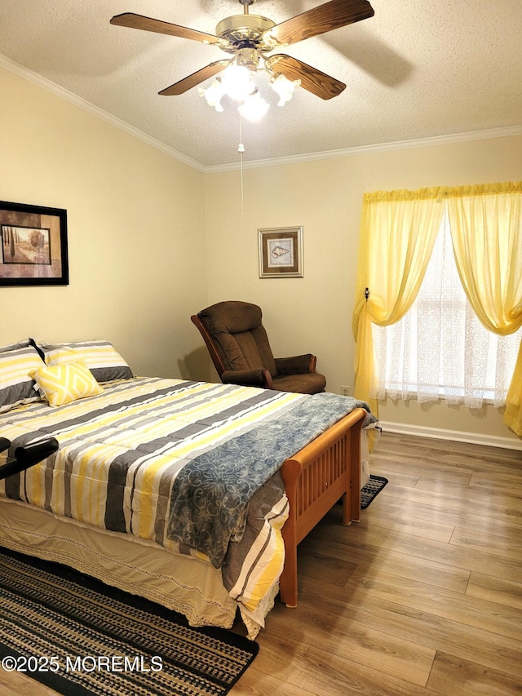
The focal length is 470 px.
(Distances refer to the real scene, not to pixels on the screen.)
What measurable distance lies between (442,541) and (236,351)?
87.7 inches

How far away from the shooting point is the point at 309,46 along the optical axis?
2580mm

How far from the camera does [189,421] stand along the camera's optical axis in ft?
8.15

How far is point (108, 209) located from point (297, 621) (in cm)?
315

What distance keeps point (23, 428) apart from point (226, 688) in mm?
1500

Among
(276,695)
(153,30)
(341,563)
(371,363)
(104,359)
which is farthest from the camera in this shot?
(371,363)

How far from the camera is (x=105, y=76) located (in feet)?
9.78

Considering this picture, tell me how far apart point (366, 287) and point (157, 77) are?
2.42 meters

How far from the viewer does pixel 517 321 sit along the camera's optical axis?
379 cm

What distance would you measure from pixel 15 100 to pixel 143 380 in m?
1.98

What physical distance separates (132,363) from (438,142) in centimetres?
322

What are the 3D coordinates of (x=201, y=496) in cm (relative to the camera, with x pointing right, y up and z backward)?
(-22, -56, -178)

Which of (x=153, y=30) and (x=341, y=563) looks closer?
(x=153, y=30)

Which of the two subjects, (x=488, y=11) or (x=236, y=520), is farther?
(x=488, y=11)

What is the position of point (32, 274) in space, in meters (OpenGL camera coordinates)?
(-1.52, 0.49, -3.14)

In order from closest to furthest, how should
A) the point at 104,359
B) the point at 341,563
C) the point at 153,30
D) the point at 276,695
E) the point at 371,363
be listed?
1. the point at 276,695
2. the point at 153,30
3. the point at 341,563
4. the point at 104,359
5. the point at 371,363

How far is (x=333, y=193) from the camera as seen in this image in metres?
4.50

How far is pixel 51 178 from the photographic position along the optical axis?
326cm

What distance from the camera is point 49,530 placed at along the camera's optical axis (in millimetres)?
2260

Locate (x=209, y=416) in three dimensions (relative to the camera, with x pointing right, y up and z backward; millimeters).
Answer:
(-281, -371, -2570)

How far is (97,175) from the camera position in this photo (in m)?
3.63

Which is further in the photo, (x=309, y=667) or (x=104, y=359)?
(x=104, y=359)

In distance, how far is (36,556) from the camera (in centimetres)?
234
